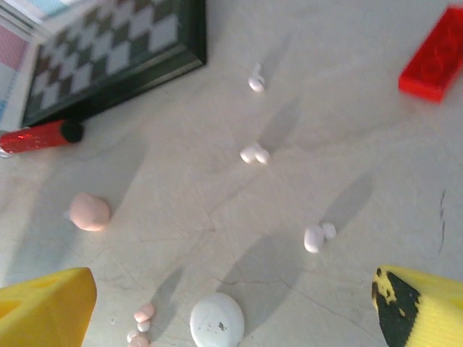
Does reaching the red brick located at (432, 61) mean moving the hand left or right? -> Right.
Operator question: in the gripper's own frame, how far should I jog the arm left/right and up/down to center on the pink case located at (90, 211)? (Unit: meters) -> Left: 0.171 m and down: 0.122 m.
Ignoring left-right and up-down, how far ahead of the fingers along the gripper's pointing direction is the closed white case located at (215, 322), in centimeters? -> 8.7 cm.
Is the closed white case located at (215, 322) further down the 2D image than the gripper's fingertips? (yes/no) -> Yes.
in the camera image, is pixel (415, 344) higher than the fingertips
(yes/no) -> No.
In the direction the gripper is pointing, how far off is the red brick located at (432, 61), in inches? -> 5.9 in.
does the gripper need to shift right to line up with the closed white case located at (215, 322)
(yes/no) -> No.
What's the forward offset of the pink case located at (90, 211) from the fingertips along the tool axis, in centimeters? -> 22.3 cm.
